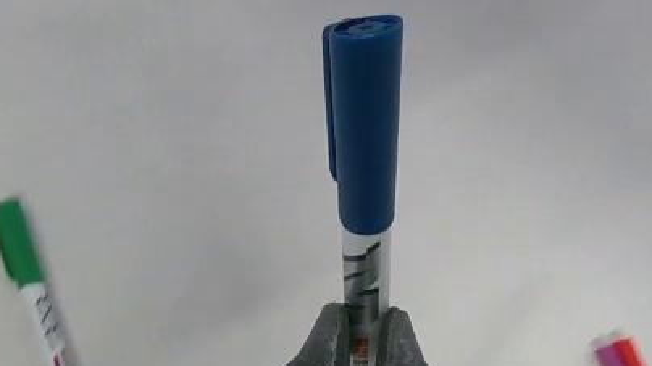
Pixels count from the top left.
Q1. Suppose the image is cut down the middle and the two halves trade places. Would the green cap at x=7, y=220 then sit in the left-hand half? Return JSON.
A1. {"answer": "no"}

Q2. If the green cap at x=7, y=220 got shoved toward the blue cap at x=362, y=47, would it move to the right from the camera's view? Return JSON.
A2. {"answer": "yes"}

